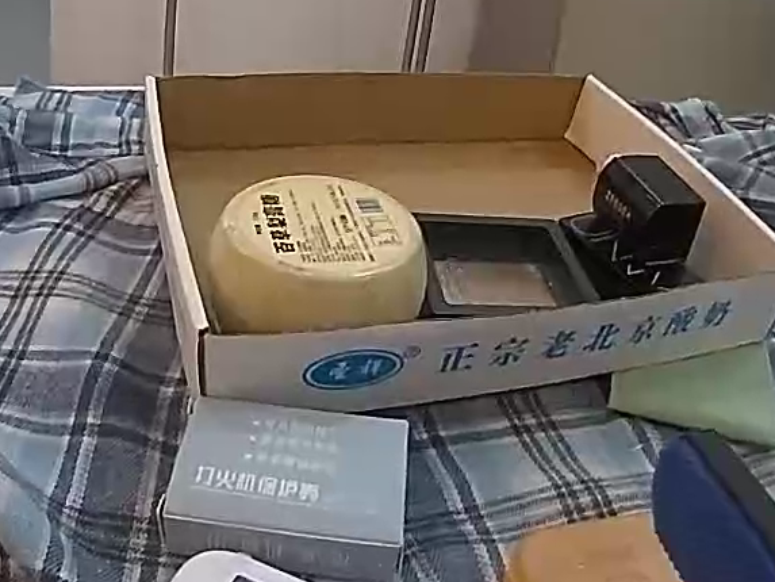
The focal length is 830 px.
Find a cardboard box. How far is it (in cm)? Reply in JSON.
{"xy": [464, 145], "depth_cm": 44.0}
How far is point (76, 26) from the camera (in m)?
1.76
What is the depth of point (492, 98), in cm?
43.4
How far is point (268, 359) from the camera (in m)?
0.24
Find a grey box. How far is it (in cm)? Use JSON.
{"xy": [307, 494], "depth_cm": 21.1}
